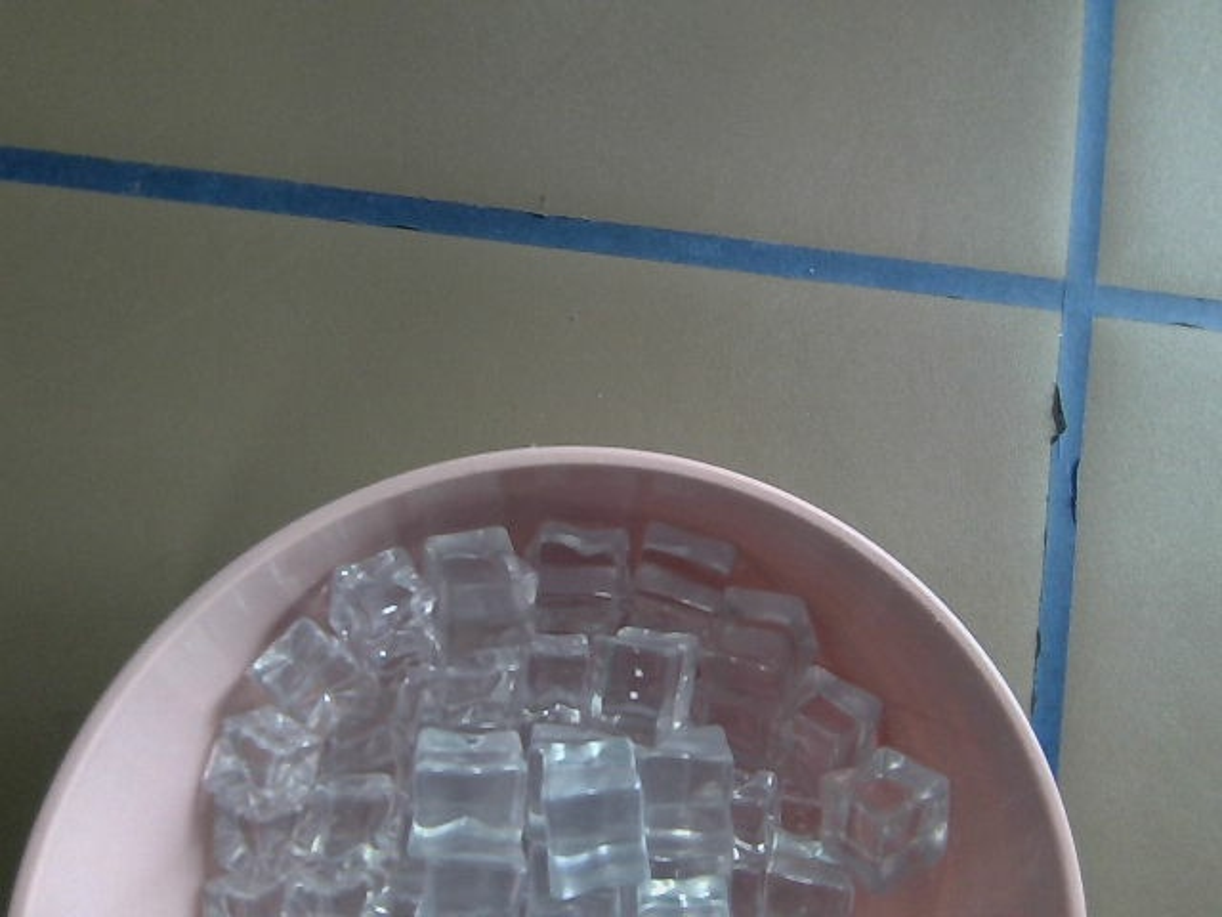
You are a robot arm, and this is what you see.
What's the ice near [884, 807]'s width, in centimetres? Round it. 3 cm
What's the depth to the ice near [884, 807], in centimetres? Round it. 21 cm
